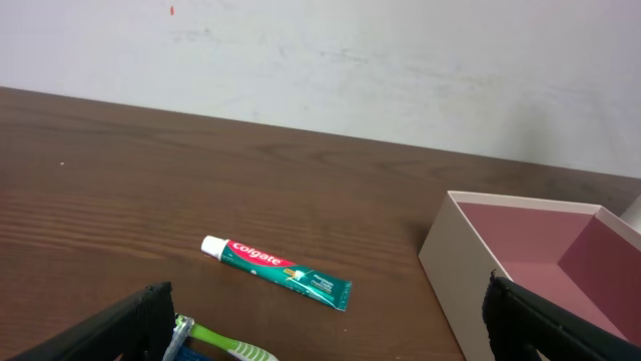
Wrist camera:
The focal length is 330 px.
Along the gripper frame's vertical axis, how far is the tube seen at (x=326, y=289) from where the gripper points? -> 146 millimeters down
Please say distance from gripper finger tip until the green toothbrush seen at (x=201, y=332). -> 191 millimeters
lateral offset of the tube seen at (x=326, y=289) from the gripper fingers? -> 3 millimeters to the right
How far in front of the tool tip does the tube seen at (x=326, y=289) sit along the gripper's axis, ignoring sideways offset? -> 152 millimeters
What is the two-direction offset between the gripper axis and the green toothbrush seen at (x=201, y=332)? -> 91 millimeters to the left; 137 millimeters down
